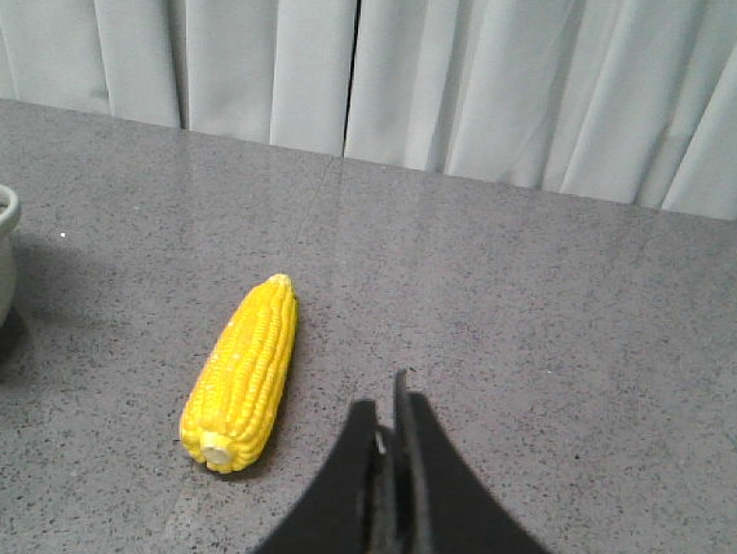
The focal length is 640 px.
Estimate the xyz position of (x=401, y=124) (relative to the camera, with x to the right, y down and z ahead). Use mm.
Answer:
(39, -180, 754)

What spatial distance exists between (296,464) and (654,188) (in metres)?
0.581

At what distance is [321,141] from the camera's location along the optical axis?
0.777m

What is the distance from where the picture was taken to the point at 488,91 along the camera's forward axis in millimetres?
712

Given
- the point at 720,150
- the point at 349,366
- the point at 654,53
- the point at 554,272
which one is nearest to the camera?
the point at 349,366

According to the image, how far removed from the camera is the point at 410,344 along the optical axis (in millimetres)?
500

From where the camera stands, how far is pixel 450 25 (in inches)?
26.71

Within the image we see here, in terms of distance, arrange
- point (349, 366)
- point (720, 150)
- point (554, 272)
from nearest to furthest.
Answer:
point (349, 366), point (554, 272), point (720, 150)

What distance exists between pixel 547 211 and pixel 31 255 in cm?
52.4

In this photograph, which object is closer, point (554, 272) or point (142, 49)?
point (554, 272)

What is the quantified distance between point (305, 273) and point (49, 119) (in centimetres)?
41.6

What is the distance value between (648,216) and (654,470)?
0.407m

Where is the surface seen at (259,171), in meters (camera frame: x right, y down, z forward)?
(-0.123, -0.119, 0.720)

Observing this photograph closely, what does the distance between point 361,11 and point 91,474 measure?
531mm

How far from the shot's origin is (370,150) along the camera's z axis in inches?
30.53

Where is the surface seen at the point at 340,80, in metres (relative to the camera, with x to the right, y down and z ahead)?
(-0.032, -0.224, 0.730)

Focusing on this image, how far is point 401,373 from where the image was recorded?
0.446m

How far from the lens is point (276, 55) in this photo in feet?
2.408

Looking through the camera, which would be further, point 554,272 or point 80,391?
point 554,272

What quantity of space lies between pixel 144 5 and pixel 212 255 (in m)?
0.327

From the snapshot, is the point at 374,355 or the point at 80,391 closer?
the point at 80,391

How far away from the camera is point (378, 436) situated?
98mm

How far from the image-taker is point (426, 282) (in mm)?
577
